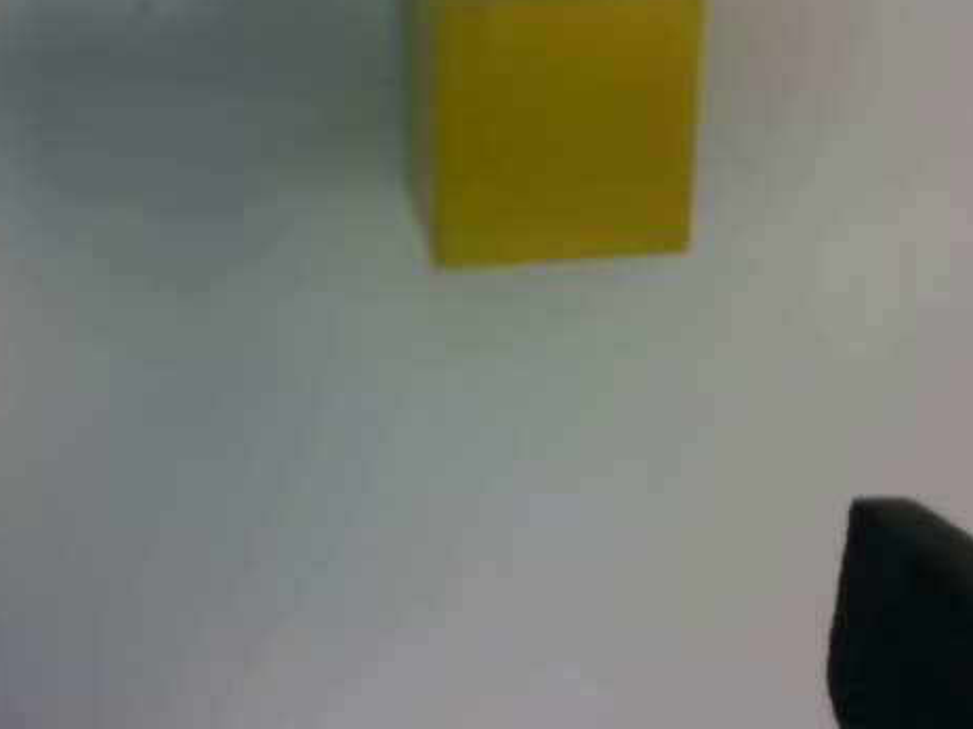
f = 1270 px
> Operator check: the yellow cube at [557, 120] left or right of TCP?
Going by the photo, right.
> How far must you still advance to be level with the yellow cube at [557, 120] (cm)?
Close to 7.7 cm.
> What's the image-vertical offset of the yellow cube at [557, 120] from the gripper's line in the wrist camera (cm)?
Approximately 1.8 cm up.
